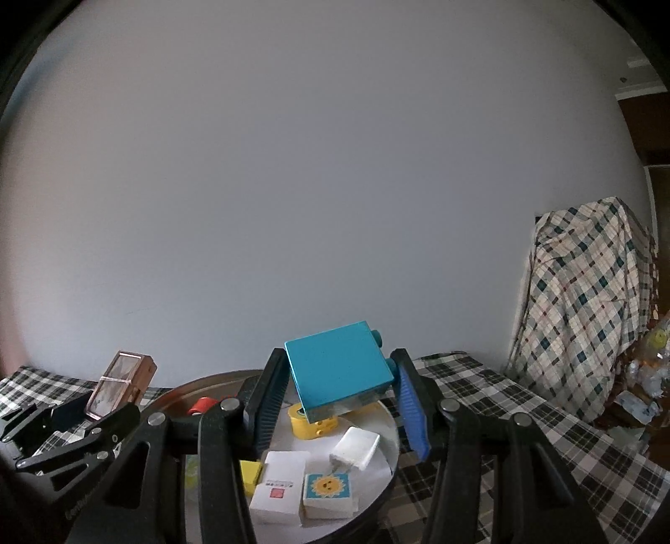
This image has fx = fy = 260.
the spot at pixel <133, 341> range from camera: 13 inches
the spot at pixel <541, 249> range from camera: 17 inches
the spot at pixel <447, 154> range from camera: 16 inches
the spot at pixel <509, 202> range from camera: 17 inches
